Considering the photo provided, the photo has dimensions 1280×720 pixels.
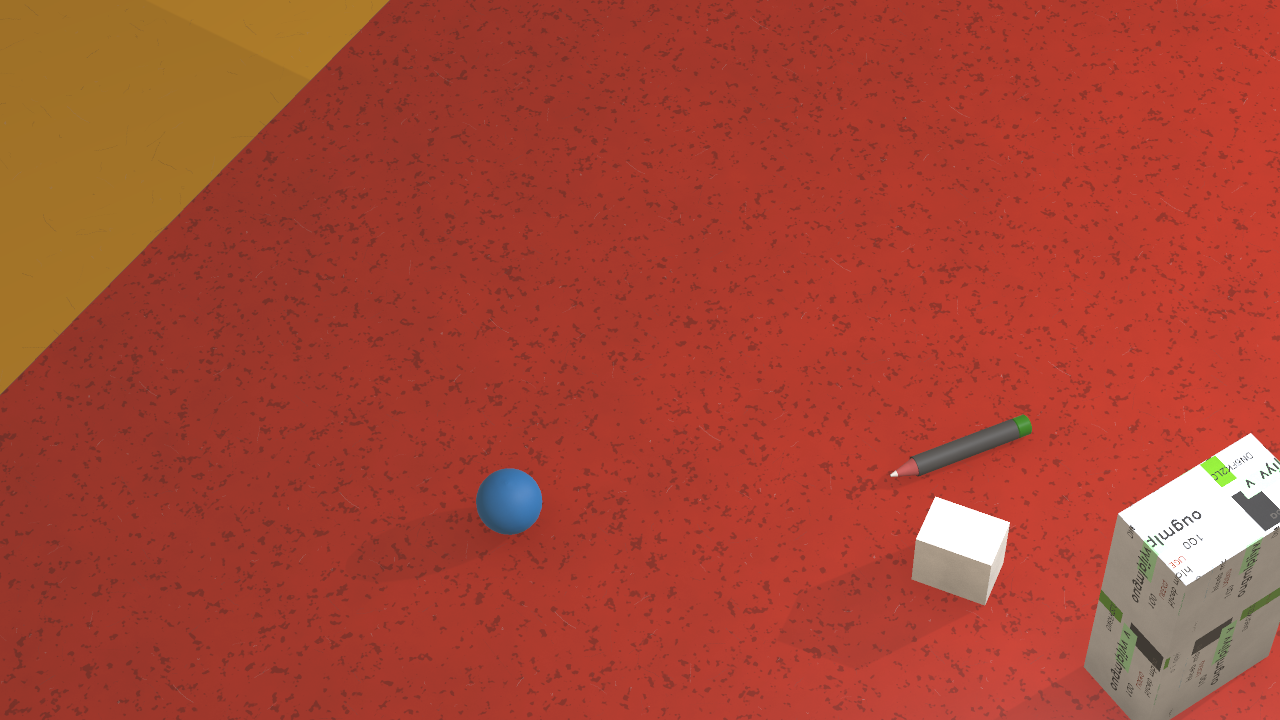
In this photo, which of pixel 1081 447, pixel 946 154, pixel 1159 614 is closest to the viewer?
pixel 1159 614

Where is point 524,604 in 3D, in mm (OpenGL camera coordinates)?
(-74, -156, -1618)

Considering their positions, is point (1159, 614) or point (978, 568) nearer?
point (1159, 614)

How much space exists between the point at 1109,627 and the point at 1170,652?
0.056 meters

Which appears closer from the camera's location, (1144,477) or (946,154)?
(1144,477)

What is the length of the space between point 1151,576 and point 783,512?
0.291 meters

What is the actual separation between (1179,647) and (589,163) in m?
0.595

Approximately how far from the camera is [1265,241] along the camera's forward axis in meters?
1.784

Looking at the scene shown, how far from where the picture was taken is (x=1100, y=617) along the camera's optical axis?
1526 millimetres

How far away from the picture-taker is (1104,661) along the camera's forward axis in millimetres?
1550

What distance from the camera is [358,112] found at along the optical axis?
1.881 m

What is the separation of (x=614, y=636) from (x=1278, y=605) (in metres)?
0.408

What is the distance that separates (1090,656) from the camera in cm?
156.4

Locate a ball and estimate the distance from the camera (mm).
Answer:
(509, 501), 1619 mm

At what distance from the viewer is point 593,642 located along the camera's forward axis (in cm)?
160.0

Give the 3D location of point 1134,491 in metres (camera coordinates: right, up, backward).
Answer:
(0.323, -0.086, -1.659)

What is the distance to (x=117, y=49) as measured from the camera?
2880mm

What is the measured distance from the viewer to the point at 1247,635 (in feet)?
5.024

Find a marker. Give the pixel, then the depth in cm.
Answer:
(965, 447), 166.8 cm
